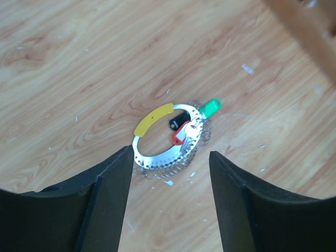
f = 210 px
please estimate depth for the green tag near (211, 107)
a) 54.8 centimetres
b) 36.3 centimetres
b
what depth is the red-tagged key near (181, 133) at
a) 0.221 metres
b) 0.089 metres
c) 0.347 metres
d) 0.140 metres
c
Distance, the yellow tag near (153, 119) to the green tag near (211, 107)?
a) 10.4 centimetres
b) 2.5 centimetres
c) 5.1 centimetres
a
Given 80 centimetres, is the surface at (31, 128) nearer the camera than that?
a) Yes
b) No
a
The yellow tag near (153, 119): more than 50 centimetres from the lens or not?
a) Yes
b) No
b
